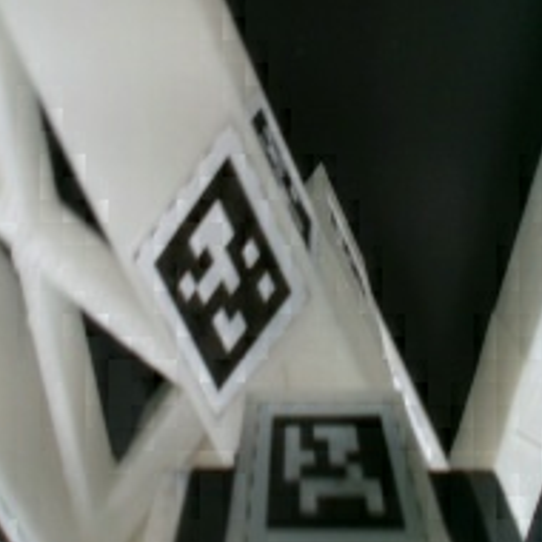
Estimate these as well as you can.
Operator: Please tell me whether the surface at 226,363 or the surface at 377,432 is farther from the camera.
Robot: The surface at 226,363.
Operator: how far between the surface at 9,540 and the surface at 132,289
Robot: 4.2cm.
Operator: How far away from the viewer does the surface at 132,289 sit?
Robot: 10.0cm.
Operator: What's the distance from my viewpoint to the surface at 340,315?
Robot: 9.5cm.
Operator: What's the distance between the surface at 226,363 and the surface at 377,432?
Robot: 3.5cm.
Operator: If I'm looking through this camera, how far away is the surface at 9,540?
Robot: 10.4cm.
Operator: Camera-to-surface at 138,292 range?
Robot: 9.3cm.
Operator: How much distance separates the camera from the surface at 258,377?
Robot: 9.4cm.
